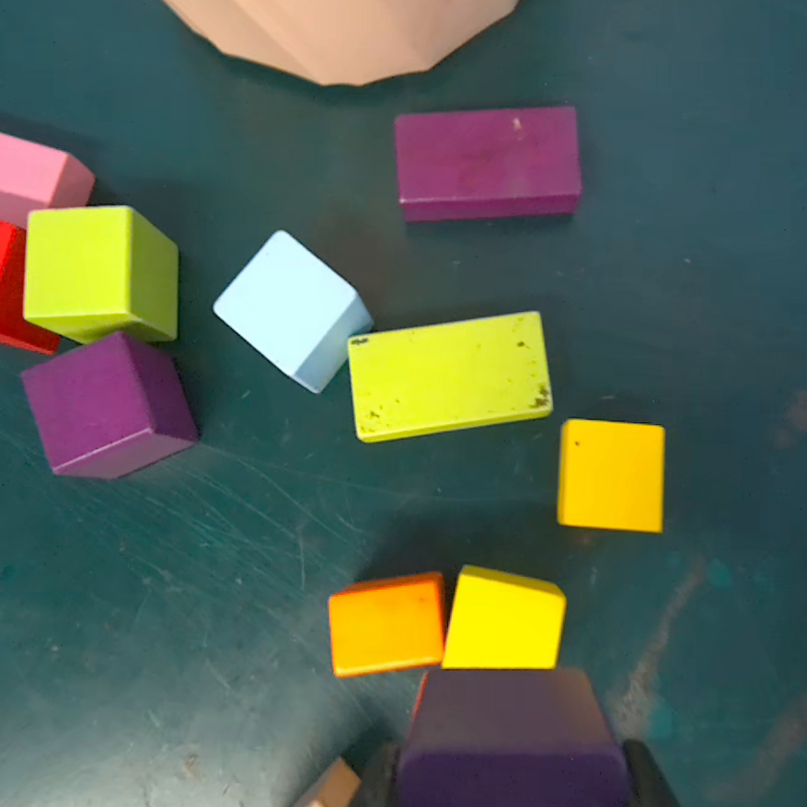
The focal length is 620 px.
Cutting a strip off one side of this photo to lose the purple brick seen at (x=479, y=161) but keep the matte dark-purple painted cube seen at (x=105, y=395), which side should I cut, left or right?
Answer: right
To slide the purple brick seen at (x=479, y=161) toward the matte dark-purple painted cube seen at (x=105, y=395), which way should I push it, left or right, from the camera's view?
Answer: left
